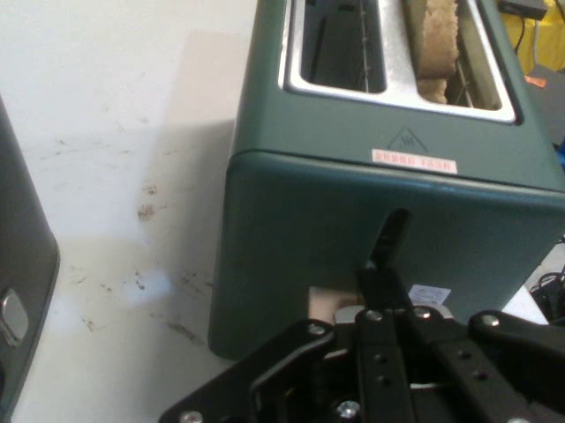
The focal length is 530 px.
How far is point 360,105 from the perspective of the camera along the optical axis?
208 mm

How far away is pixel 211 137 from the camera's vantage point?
0.42 m

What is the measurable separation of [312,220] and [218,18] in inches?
15.48

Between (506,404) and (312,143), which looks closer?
(506,404)

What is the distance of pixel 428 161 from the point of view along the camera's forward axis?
193mm

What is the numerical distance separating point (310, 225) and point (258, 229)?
0.02 meters

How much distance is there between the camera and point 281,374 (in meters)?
0.12

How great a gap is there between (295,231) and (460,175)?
0.208 feet

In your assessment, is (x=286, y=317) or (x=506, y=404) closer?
(x=506, y=404)

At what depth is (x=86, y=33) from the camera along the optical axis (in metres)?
0.48

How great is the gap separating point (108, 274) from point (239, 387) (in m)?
0.23

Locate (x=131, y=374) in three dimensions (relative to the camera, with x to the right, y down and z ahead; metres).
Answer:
(-0.080, 0.086, 0.282)

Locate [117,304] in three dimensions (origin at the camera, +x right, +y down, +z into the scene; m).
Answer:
(-0.095, 0.054, 0.307)

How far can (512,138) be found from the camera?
0.685 feet

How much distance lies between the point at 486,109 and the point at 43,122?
31.5cm

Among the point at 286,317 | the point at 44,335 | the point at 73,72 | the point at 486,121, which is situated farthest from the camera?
the point at 73,72

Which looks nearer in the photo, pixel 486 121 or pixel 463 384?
pixel 463 384

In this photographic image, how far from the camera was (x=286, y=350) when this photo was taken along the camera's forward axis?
0.13 metres

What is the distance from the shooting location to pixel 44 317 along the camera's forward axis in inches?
11.52

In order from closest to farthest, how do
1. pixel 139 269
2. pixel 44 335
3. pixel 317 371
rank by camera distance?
1. pixel 317 371
2. pixel 44 335
3. pixel 139 269

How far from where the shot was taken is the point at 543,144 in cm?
21.1

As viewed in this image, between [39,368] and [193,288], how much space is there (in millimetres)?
91

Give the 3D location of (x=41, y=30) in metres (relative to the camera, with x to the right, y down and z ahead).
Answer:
(-0.214, -0.160, 0.477)
